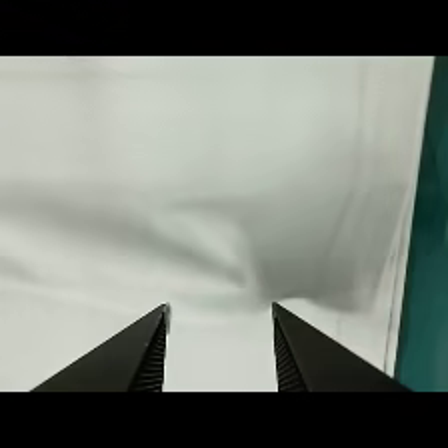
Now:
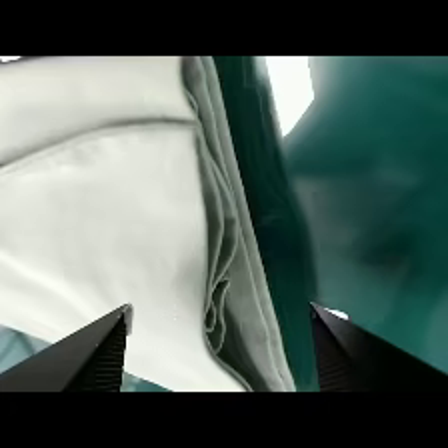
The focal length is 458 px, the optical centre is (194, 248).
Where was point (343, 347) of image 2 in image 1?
on the gripper
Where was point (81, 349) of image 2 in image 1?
on the gripper
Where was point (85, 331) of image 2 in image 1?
on the gripper
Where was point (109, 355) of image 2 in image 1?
on the gripper
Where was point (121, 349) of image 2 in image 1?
on the gripper
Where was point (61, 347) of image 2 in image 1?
on the gripper
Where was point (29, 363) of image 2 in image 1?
on the gripper
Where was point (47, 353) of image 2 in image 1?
on the gripper
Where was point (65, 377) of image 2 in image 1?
on the gripper
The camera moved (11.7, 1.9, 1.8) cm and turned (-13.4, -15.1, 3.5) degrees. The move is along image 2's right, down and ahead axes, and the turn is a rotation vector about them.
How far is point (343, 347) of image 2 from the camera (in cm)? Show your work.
In image 1: it moves with the camera, so can't triangulate
Estimated depth ~ 13.0 cm
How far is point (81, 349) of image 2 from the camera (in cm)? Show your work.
In image 1: it moves with the camera, so can't triangulate
Estimated depth ~ 12.8 cm
